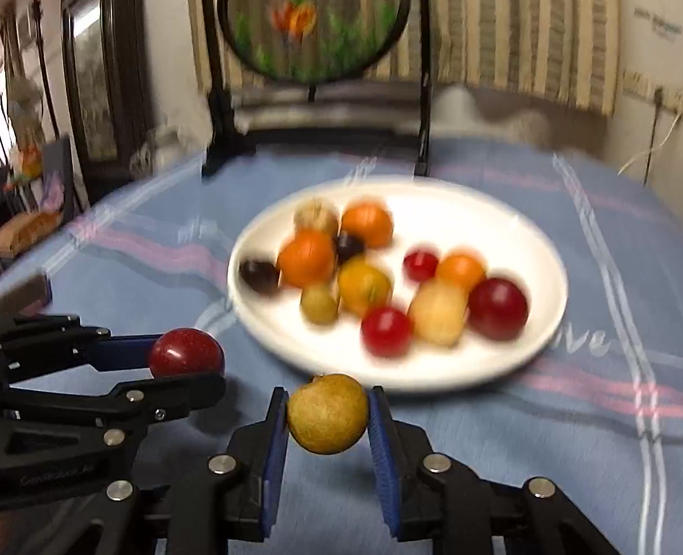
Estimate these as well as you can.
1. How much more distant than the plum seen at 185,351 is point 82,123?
Around 118.9 centimeters, I think.
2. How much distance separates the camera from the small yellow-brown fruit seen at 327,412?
That's 10.2 centimeters.
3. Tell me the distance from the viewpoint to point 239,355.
Looks like 22.1 centimeters.
